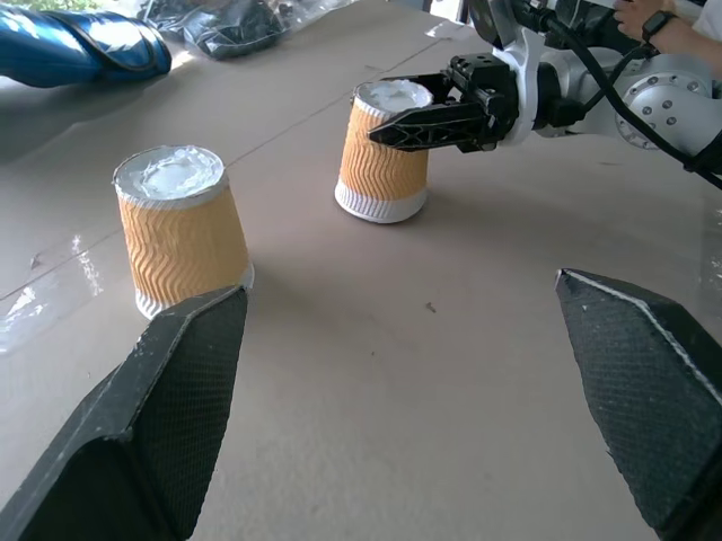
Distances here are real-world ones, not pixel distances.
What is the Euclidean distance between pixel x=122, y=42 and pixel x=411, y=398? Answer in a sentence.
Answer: Measured in 3D, the distance from pixel x=122, y=42 to pixel x=411, y=398 is 17.1 in.
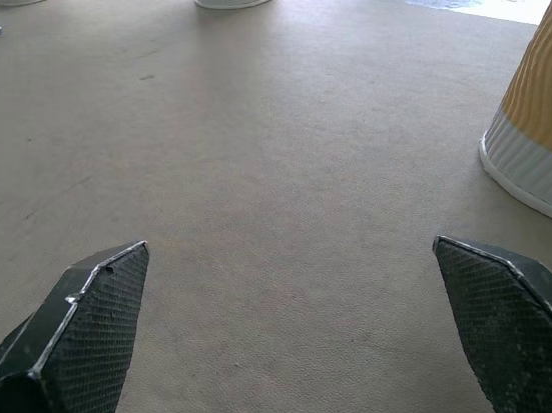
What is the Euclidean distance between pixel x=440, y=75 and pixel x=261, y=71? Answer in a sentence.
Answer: Measured in 3D, the distance from pixel x=440, y=75 to pixel x=261, y=71 is 3.7 in.
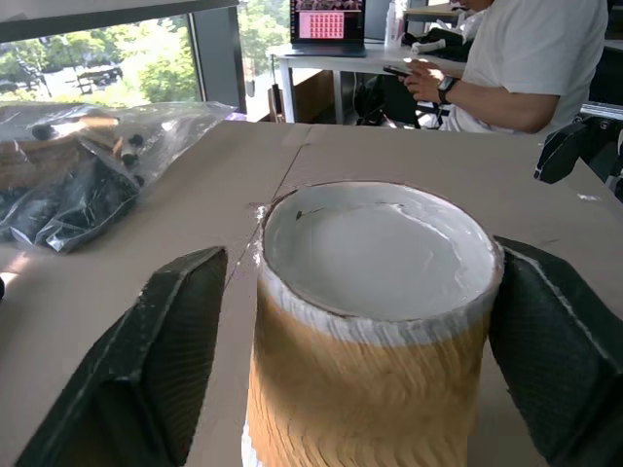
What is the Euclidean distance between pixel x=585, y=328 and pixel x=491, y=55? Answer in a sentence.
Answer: Measured in 3D, the distance from pixel x=585, y=328 to pixel x=491, y=55 is 41.1 in.
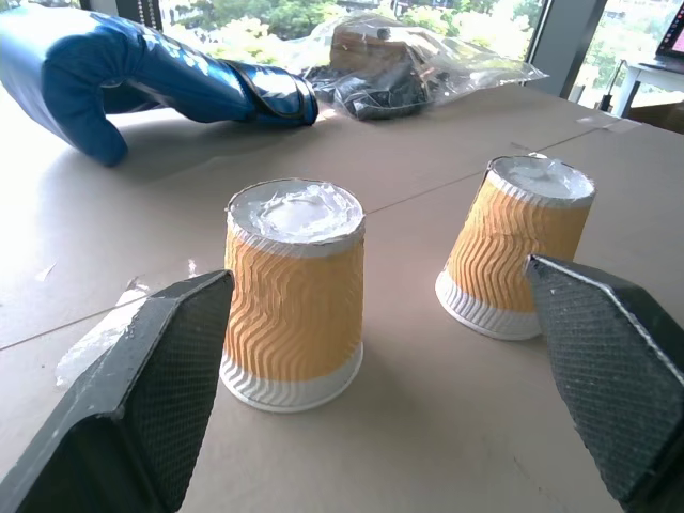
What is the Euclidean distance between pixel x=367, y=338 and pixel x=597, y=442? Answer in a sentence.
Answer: Measured in 3D, the distance from pixel x=367, y=338 to pixel x=597, y=442 is 5.7 in.
